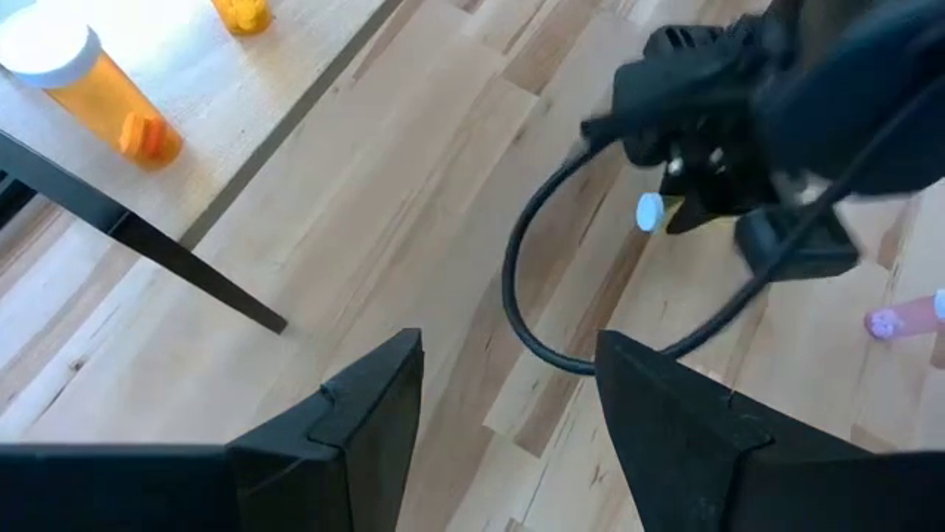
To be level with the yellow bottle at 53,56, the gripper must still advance 6.2 centimeters.
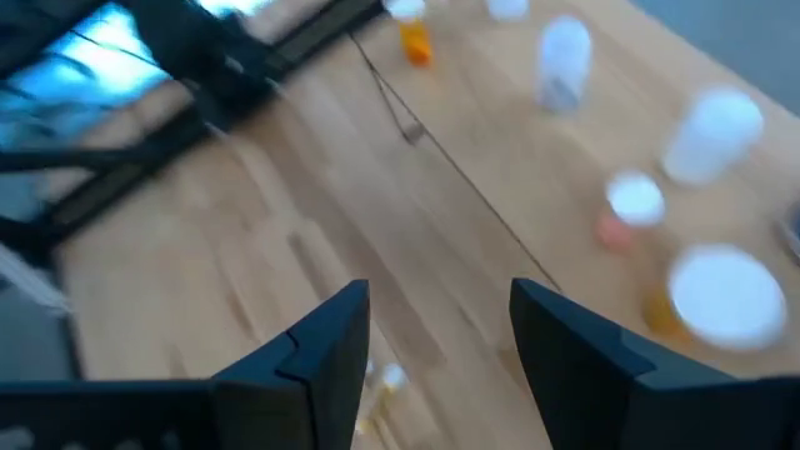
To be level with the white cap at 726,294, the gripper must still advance 7.1 centimeters.
